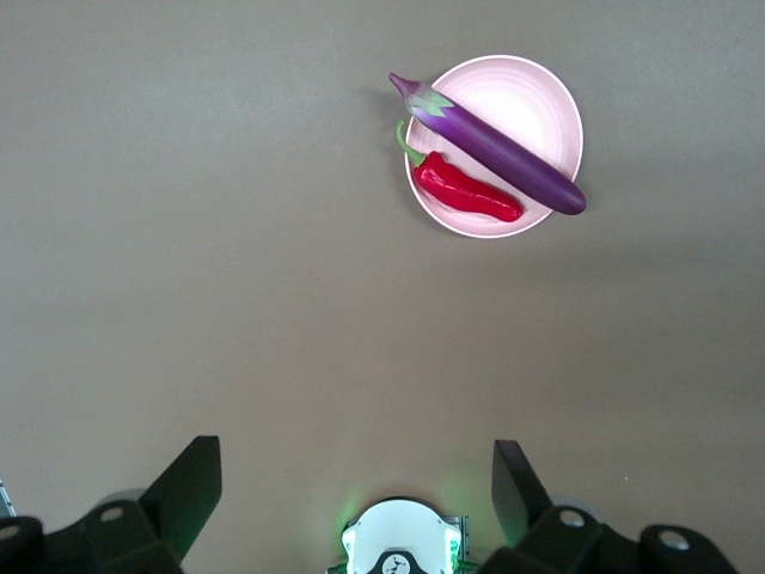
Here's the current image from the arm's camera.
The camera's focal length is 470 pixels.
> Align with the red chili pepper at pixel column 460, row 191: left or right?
right
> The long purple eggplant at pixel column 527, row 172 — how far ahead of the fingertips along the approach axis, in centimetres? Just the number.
34.1
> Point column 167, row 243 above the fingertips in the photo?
yes
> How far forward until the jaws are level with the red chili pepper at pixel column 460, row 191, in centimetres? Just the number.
37.3
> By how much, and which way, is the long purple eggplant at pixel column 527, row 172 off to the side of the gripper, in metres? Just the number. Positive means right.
0.160
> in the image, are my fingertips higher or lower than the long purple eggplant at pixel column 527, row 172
lower
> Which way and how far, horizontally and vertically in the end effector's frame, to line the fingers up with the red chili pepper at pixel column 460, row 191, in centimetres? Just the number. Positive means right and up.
9.4, 14.3
